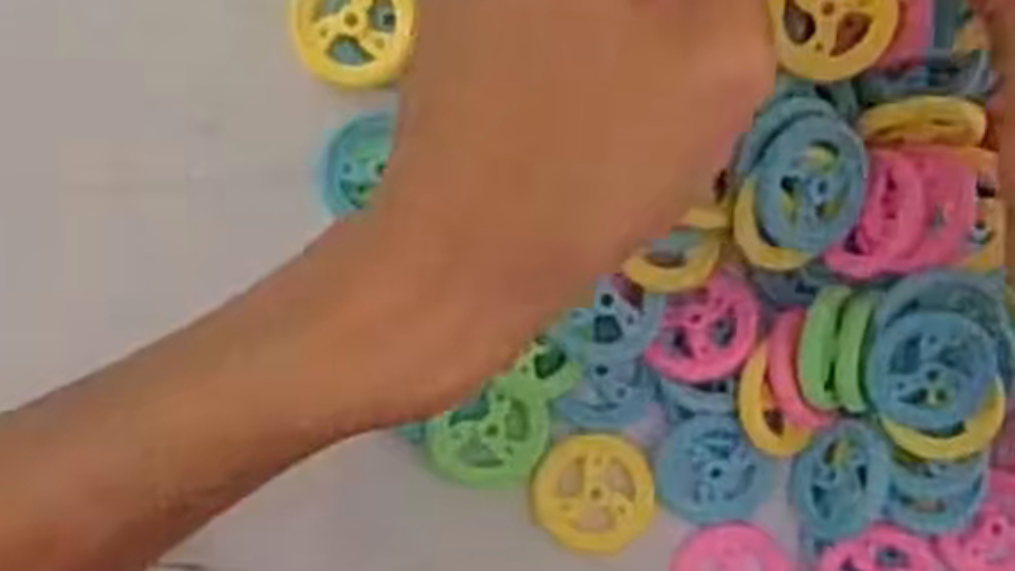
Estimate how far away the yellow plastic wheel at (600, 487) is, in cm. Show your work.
Edge pixels: (529, 494), (655, 494)
Actual span ~ 3.1 cm
Span in pixels = 655 - 529 = 126 px
Focal length ~ 1400 px
Distance = focal length * actual span / span in pixels = 1400 * 3.1 / 126 = 34.4 cm
